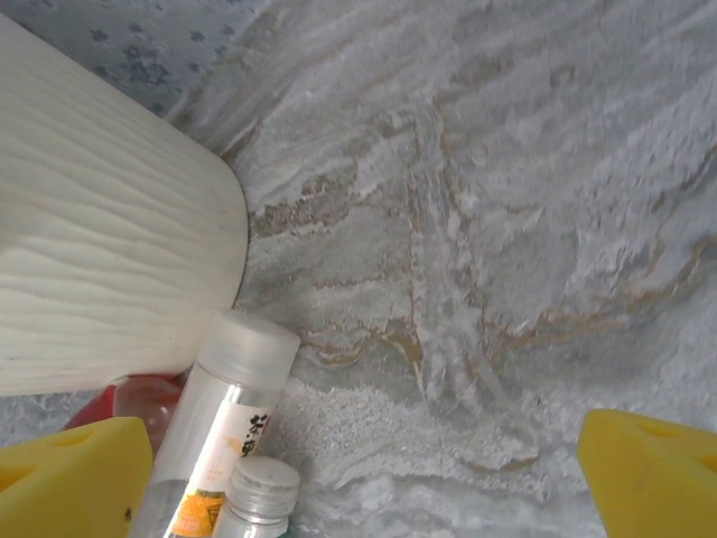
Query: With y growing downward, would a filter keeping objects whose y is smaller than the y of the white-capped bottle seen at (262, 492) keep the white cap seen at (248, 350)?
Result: Yes.
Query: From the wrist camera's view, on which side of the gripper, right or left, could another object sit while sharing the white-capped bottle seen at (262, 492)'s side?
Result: Left.
